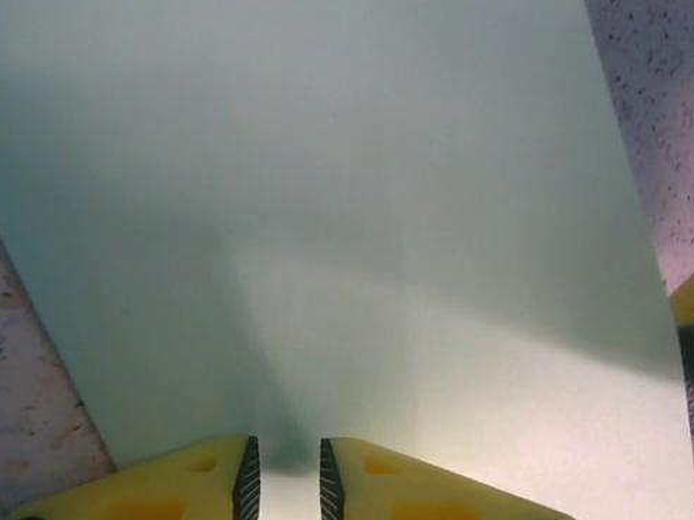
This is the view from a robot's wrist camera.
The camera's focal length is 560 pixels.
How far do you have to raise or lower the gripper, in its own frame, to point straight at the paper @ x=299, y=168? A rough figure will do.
up: 0.05 m

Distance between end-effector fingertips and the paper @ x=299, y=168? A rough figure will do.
0.05 m

